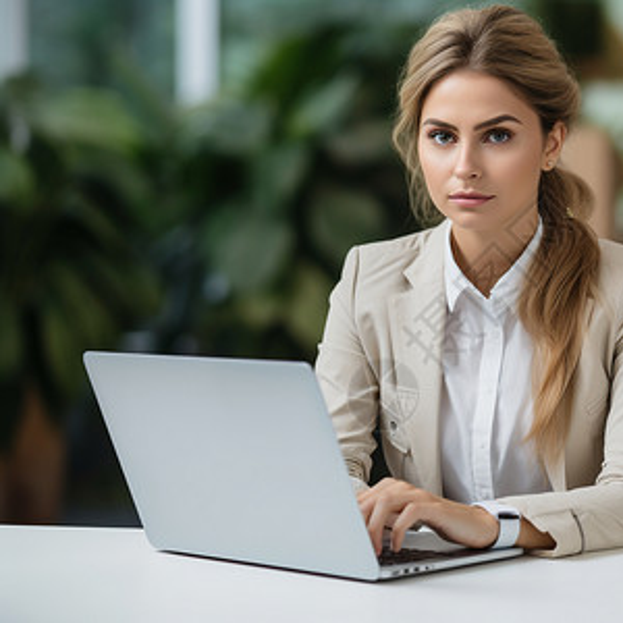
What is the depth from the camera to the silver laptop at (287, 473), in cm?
201.9
